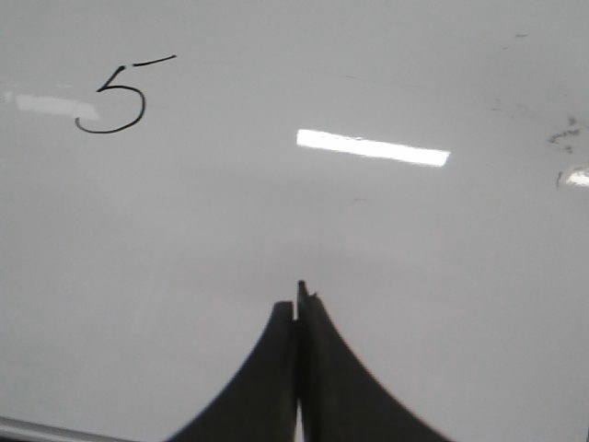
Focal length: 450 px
> Where along the depth axis is point (x=245, y=354), counting from the camera? (in mm)
The range from the camera to point (x=245, y=354) is 402 millimeters.
> From this vantage point, how far off is point (x=36, y=32)? (in mm)
The distance from the camera to point (x=36, y=32) is 389 millimeters.
> Which of point (x=396, y=412) and point (x=214, y=163) is the camera farther from?
Comparing point (x=214, y=163) and point (x=396, y=412), the more distant object is point (x=214, y=163).
> Estimate the real-world distance between point (x=36, y=32) and point (x=245, y=354). (in mm)
Between point (x=36, y=32) and point (x=245, y=354), the distance is 329 millimeters.
